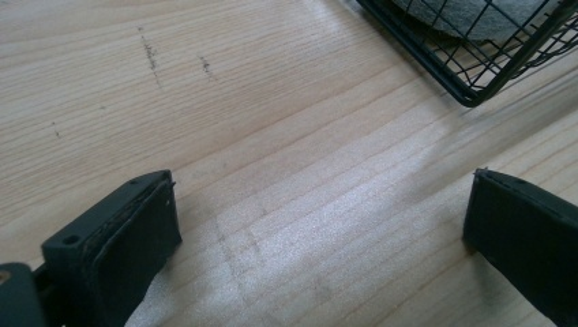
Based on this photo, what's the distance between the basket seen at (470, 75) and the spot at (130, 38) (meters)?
0.155 metres

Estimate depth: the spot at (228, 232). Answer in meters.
0.097 metres

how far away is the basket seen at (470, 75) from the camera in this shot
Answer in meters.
0.127 metres

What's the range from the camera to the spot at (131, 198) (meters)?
0.066 metres

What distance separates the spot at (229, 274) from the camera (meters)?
0.091 metres

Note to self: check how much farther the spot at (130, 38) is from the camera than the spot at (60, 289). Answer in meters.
0.086 metres

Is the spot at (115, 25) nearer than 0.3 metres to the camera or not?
Yes

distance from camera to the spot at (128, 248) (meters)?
0.063 metres

